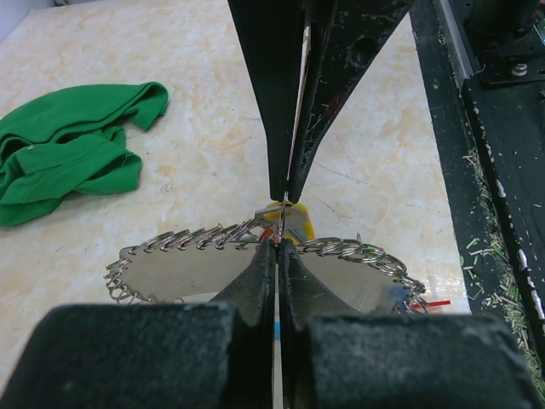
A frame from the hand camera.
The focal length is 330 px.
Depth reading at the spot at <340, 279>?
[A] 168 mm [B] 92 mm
A
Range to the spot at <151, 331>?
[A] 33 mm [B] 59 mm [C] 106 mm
A
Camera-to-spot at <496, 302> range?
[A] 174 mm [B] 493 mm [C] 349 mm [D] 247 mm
D
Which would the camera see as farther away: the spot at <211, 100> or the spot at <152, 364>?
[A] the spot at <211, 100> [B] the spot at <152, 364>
A
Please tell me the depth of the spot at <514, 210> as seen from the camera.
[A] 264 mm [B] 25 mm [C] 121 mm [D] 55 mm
A
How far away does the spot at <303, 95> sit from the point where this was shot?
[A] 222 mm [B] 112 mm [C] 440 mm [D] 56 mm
B
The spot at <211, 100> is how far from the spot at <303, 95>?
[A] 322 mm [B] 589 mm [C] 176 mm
A
